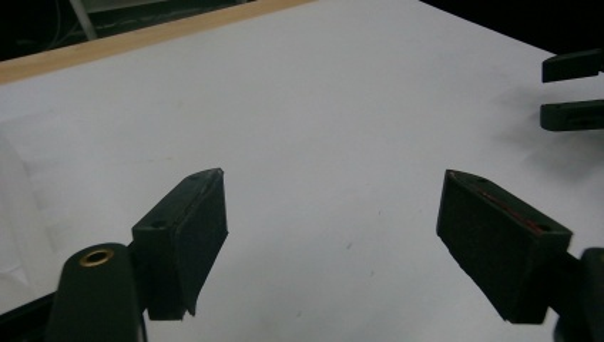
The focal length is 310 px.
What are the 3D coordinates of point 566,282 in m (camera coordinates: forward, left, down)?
(0.064, -0.055, 0.023)

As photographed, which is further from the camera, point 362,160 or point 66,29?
point 66,29

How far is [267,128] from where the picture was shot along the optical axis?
271mm

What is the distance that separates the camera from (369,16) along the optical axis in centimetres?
43.9

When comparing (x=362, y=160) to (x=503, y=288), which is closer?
(x=503, y=288)

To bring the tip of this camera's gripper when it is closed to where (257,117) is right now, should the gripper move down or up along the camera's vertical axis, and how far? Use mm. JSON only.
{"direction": "up", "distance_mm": 56}

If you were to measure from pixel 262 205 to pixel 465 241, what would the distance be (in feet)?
0.495

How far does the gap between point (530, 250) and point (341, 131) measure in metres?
0.215

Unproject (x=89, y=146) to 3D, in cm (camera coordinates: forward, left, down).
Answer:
(24.6, 17.1, -2.0)

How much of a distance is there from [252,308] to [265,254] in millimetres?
33

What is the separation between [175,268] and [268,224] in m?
0.142

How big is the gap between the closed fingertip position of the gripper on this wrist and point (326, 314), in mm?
94

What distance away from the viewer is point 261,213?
8.43 inches

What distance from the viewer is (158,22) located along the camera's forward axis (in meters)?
1.610

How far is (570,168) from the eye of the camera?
25.8cm

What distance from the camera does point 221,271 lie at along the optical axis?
7.31 inches

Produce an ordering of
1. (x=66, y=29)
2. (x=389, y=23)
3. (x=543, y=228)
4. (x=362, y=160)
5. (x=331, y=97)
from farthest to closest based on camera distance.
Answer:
(x=66, y=29) > (x=389, y=23) > (x=331, y=97) > (x=362, y=160) > (x=543, y=228)

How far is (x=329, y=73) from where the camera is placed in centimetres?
33.5

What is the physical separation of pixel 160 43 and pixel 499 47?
1.388 feet

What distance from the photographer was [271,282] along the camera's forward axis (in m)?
0.183

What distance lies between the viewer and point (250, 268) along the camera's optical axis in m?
0.188

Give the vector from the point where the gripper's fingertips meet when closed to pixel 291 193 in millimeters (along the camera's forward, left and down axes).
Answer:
(113, 18, 8)

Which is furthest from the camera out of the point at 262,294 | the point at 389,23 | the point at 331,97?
the point at 389,23

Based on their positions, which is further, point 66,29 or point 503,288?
point 66,29

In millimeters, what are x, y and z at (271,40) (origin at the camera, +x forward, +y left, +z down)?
(375, 38, -159)

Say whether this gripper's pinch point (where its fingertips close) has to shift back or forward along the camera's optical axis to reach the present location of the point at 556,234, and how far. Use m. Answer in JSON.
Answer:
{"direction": "back", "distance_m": 0.050}

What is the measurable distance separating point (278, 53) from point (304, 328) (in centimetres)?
29.2
